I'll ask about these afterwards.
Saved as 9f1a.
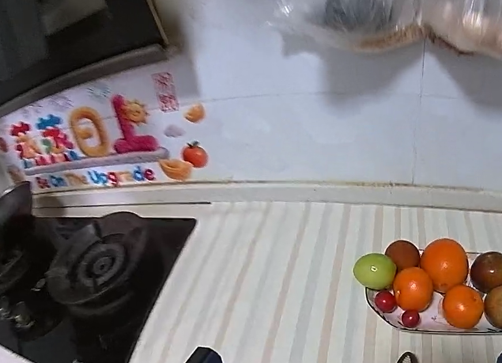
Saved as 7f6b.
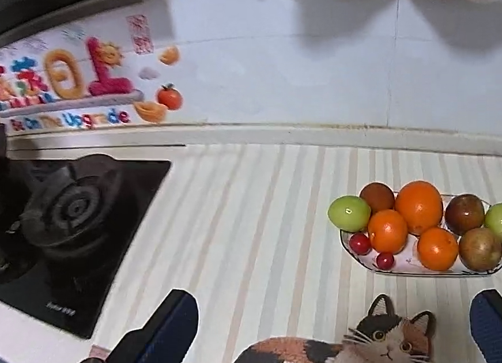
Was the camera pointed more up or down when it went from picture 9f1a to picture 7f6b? down
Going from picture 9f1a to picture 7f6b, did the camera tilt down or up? down
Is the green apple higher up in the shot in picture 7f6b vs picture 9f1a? yes
